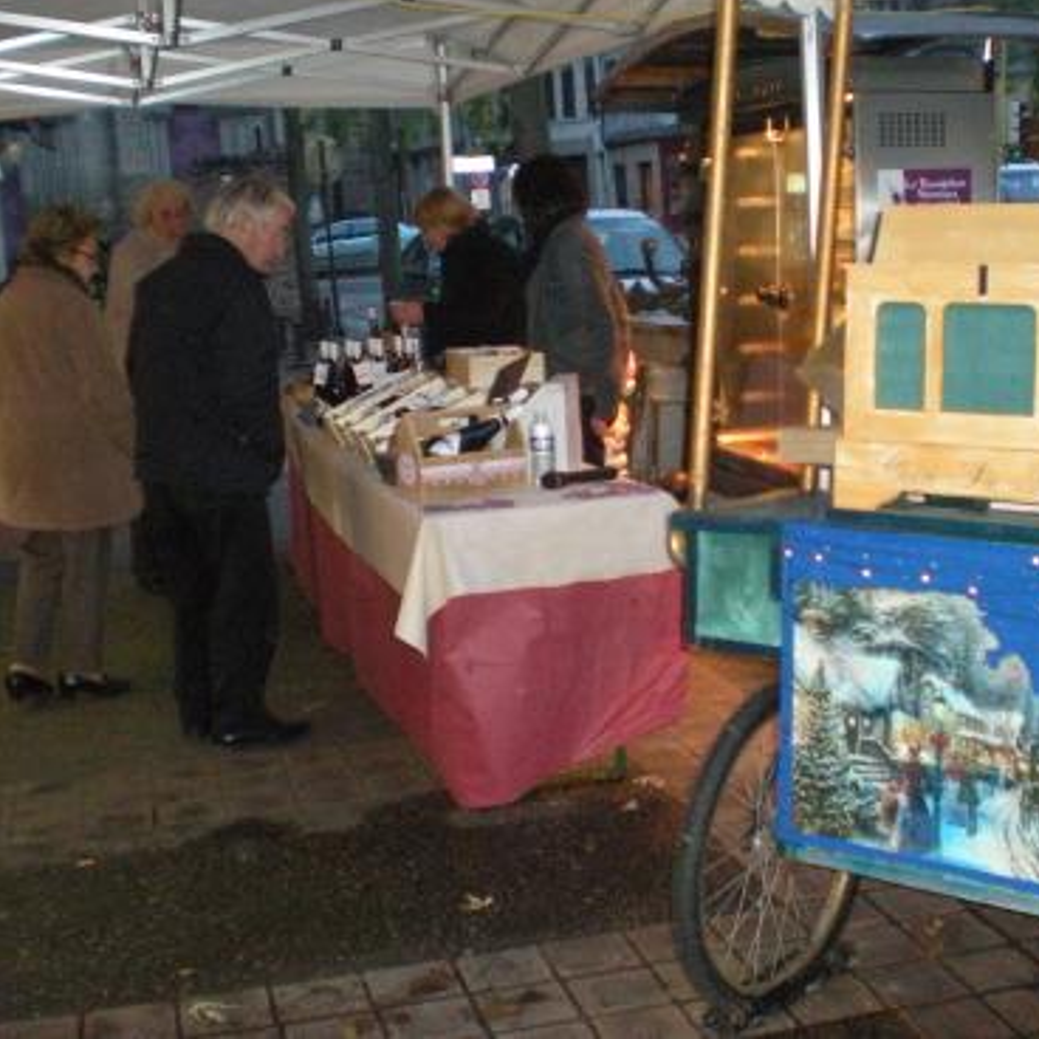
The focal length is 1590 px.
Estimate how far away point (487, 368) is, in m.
5.592
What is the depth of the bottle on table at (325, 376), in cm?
679.7
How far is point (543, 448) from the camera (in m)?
4.949
